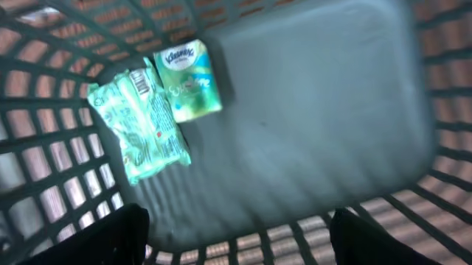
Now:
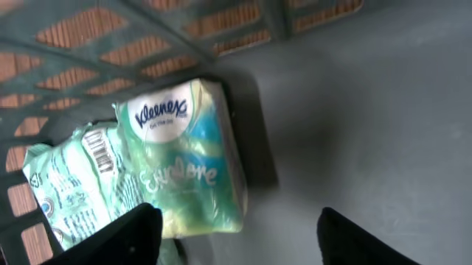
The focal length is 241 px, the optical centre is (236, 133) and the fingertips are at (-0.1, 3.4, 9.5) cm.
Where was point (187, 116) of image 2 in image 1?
[194, 56]
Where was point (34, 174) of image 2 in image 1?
[97, 98]
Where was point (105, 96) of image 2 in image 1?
[142, 51]
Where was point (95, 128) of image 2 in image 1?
[135, 70]
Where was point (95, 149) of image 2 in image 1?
[137, 81]
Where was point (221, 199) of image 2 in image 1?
[212, 93]
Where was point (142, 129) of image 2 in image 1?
[170, 64]
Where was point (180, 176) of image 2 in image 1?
[191, 85]
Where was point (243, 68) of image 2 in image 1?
[215, 37]
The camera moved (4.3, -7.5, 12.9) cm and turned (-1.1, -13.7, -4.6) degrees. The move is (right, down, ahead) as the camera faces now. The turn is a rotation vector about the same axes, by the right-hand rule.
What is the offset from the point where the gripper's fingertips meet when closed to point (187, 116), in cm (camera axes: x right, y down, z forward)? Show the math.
In image 1: (194, 56)
Lens distortion: small
With the camera's turn undone = (194, 56) rotated by (1.1, 13.7, 4.6) degrees = (258, 51)
Disparity in x = 258 − 187 = 71 px
Pixels from centre = 258 − 236 = 22 px
Depth = (focal length × move right − pixels from centre × move ahead) ÷ disparity = (241 × 4.3 − 22 × 12.9) ÷ 71 = (1036.3 − 283.8) ÷ 71 = 752.5 ÷ 71 = 10.6 cm
Right of the camera = (x − centre x) × depth ÷ focal length = (187 − 236) × 10.6 ÷ 241 = -2.2 cm
Down from the camera = (y − centre y) × depth ÷ focal length = (116 − 133) × 10.6 ÷ 241 = -0.7 cm
From the fingertips = (right, down, depth) − fingertips = (-2.2, -0.7, 10.6) − (-0.1, 3.4, 9.5) = (-2.1, -4.1, 1.1) cm
Between the fingers? no
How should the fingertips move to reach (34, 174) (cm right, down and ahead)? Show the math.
In image 1: (97, 98)
Lens distortion: small
With the camera's turn undone = (97, 98) rotated by (1.1, 13.7, 4.6) degrees = (168, 89)
Disparity in x = 168 − 34 = 134 px
Pixels from centre = 168 − 236 = -68 px
Depth = (focal length × move right − pixels from centre × move ahead) ÷ disparity = (241 × 4.3 − (-68) × 12.9) ÷ 134 = (1036.3 − (-877.2)) ÷ 134 = 1913.5 ÷ 134 = 14.3 cm
Right of the camera ≈ -12.2 cm
Down from the camera ≈ 2.5 cm
From the fingertips = (right, down, depth) − fingertips = (-12.2, 2.5, 14.3) − (-0.1, 3.4, 9.5) = (-12.1, -0.9, 4.8) cm
Between the fingers? no
